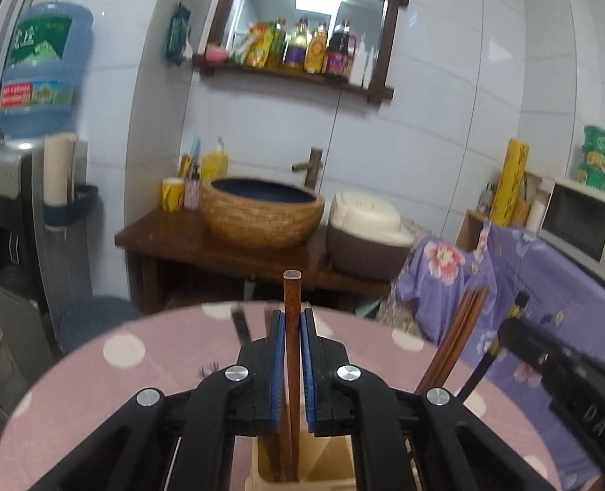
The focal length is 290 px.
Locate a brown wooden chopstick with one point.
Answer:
(291, 305)

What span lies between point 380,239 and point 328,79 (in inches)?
24.22

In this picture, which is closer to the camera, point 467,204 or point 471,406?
point 471,406

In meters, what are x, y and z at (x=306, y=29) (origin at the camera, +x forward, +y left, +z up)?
(0.834, -0.022, 0.791)

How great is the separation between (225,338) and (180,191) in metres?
0.692

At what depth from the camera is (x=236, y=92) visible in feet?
3.199

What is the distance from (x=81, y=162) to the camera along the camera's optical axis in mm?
643

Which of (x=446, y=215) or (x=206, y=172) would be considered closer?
(x=206, y=172)

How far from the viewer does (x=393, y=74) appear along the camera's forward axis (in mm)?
958

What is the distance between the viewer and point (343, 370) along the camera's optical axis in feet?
0.260

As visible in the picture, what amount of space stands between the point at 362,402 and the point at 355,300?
0.761m

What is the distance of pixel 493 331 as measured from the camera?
0.809 meters

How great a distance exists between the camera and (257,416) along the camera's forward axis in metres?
0.065

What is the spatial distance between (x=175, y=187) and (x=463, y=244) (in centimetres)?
124.2

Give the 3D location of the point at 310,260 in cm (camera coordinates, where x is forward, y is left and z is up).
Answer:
(80.1, -2.3, -4.2)

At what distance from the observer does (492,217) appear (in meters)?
0.993

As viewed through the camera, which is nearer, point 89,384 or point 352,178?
point 89,384

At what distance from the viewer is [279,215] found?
0.725 meters
